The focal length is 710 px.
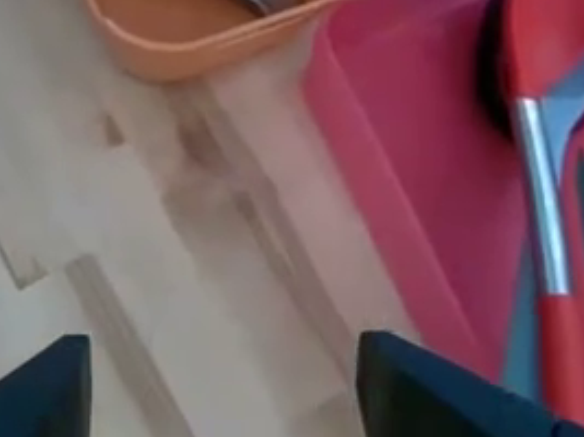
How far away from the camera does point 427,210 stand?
0.414 meters

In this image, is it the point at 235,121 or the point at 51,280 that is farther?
the point at 235,121

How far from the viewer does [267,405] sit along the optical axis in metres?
0.374

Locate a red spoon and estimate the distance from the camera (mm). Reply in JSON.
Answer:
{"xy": [561, 57], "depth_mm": 395}

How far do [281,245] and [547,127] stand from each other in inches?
5.77

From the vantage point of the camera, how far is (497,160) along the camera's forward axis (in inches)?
16.85

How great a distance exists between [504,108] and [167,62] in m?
0.188

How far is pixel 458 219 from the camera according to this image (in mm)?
417

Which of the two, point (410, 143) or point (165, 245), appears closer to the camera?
point (165, 245)

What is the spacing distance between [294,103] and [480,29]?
0.113 meters

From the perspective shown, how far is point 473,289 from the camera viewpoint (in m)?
0.412

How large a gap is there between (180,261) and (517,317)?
0.165 m

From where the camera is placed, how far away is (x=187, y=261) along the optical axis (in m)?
0.376

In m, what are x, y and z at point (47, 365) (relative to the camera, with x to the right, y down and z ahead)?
(-0.032, 0.019, 0.088)

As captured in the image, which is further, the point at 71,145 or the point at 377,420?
the point at 71,145

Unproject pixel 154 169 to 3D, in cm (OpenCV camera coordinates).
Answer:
(-7.5, -2.7, 38.0)

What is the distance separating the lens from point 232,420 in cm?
36.8

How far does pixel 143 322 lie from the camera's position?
14.33 inches
